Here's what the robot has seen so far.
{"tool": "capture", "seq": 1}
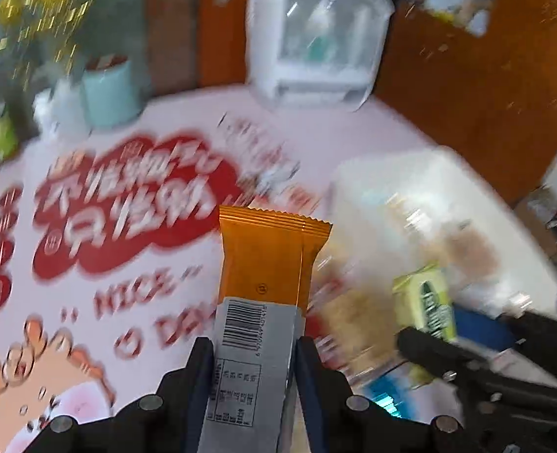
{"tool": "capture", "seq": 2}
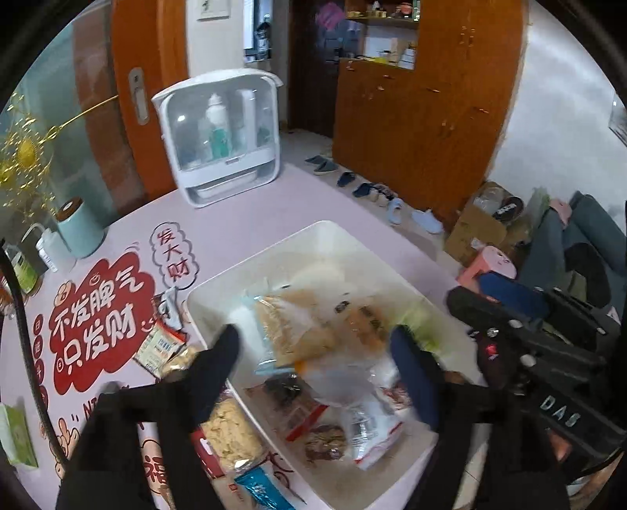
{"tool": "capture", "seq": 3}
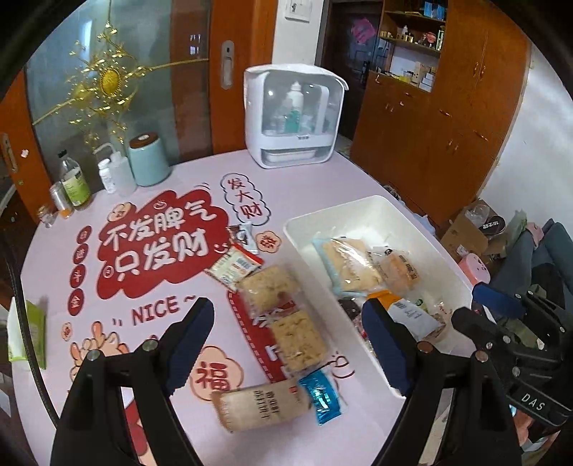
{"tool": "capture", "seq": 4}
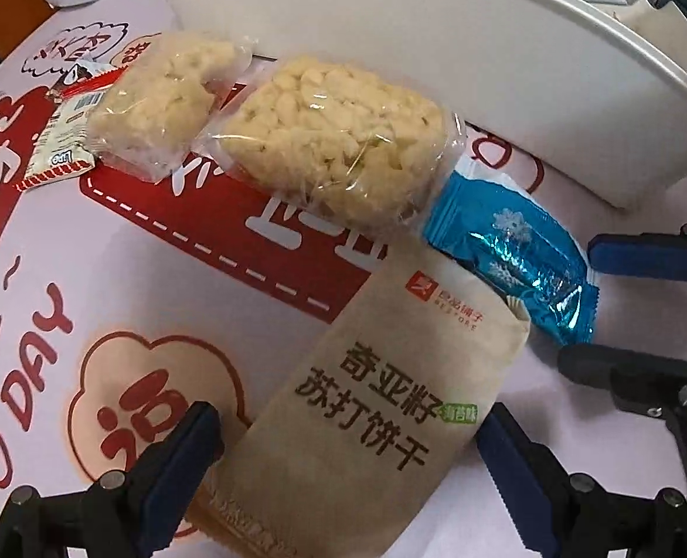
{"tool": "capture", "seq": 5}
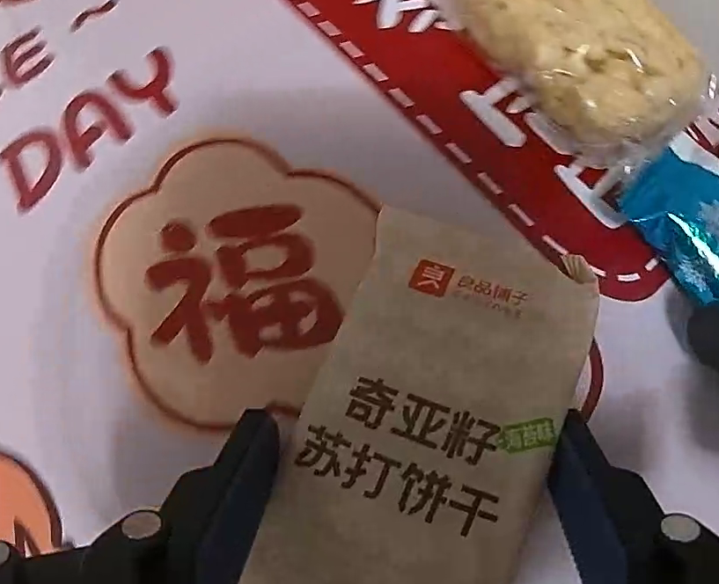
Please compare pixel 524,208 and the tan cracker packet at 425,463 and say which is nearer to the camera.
tan cracker packet at 425,463
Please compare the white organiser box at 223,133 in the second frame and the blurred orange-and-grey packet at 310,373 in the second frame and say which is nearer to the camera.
blurred orange-and-grey packet
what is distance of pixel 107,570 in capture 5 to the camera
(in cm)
6.6
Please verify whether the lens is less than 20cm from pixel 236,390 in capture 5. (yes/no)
Yes.
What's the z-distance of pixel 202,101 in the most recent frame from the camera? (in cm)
16.3
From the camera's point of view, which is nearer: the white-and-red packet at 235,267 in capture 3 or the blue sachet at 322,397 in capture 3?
blue sachet
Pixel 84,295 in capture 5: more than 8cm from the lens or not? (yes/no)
Yes.
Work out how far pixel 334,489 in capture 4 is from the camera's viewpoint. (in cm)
9.4
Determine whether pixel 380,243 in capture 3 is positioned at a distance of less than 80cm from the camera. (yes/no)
Yes.
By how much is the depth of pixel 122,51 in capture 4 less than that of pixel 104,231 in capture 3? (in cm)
19.9
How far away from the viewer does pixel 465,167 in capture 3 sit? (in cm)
118.2
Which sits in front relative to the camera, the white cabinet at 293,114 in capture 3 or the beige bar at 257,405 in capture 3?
beige bar
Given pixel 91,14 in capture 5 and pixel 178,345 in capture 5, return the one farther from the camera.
pixel 91,14 in capture 5
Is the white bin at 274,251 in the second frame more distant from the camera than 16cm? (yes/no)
Yes.
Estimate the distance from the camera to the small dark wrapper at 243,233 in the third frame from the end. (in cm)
42.4
